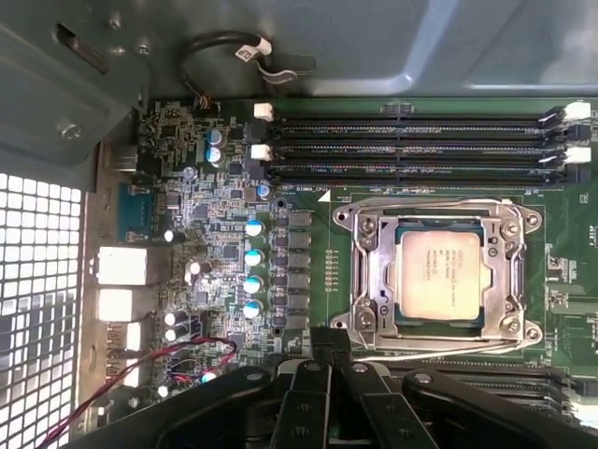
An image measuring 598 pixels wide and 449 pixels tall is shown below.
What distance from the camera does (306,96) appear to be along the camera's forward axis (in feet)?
0.65

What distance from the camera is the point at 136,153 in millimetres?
176

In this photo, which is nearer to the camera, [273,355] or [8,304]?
[8,304]

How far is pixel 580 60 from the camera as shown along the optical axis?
0.15 metres

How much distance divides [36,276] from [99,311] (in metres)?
0.04

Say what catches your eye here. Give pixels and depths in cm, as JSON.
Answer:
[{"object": "cpu cover", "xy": [374, 271], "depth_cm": 18.2}]

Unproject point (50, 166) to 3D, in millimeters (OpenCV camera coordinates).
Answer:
(-98, -24, 145)

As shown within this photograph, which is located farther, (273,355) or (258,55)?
(273,355)

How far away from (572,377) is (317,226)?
137 millimetres

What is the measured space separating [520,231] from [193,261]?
6.41 inches

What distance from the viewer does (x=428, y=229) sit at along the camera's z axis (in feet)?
0.59

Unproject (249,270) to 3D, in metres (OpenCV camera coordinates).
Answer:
(-0.026, 0.022, 0.192)

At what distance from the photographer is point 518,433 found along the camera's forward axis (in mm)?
81

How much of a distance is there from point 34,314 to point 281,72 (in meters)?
0.14

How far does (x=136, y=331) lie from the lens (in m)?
0.18

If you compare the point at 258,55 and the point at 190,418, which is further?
the point at 258,55

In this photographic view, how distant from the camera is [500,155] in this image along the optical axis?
183mm

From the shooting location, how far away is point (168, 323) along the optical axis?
18.4cm
